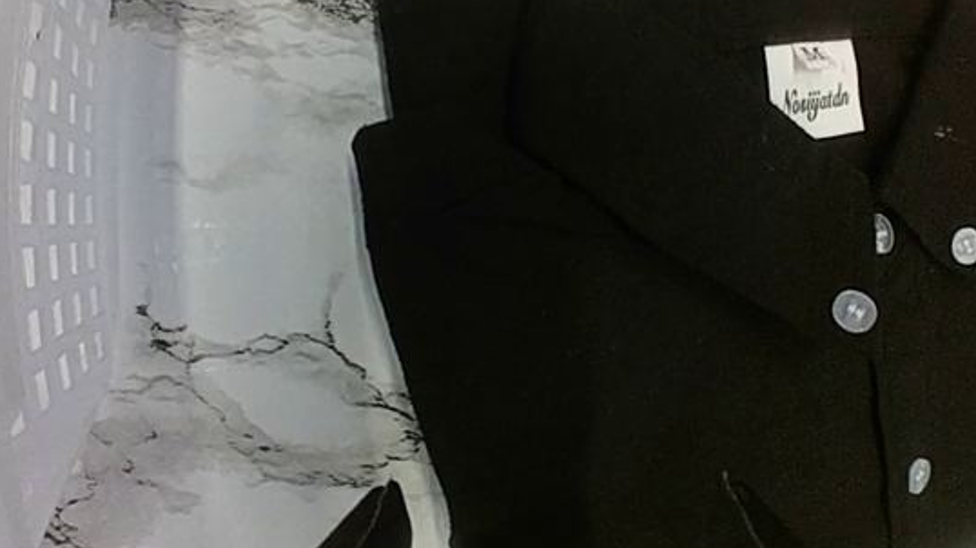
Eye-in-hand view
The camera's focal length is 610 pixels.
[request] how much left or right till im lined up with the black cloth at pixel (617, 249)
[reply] right 1.3 cm
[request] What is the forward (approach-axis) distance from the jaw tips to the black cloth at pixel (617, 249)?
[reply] 5.6 cm
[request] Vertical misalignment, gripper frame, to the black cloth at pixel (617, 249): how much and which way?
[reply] up 2.1 cm
